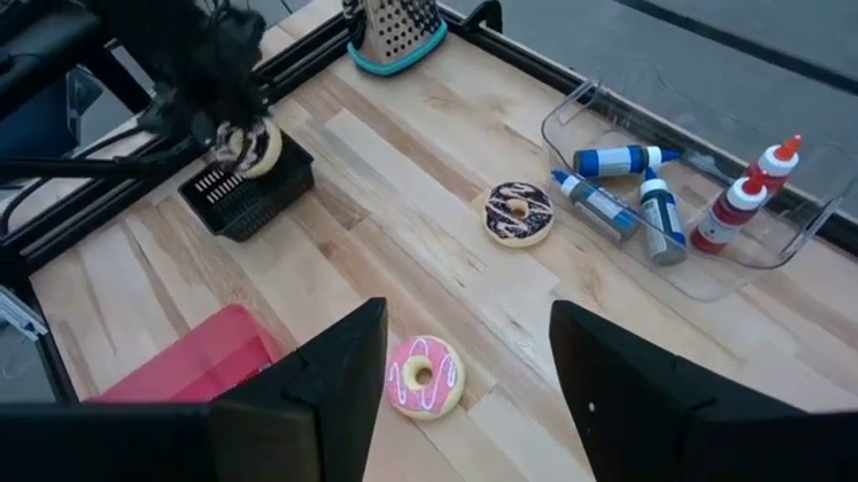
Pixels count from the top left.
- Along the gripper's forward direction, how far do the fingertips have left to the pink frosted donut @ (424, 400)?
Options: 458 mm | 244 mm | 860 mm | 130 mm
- 244 mm
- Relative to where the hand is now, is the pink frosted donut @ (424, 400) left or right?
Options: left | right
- left
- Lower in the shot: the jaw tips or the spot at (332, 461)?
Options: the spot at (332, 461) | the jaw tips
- the spot at (332, 461)
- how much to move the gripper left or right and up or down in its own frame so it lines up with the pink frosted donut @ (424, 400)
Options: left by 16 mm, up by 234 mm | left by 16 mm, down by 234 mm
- left by 16 mm, down by 234 mm
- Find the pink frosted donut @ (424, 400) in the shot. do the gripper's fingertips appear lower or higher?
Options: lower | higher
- higher
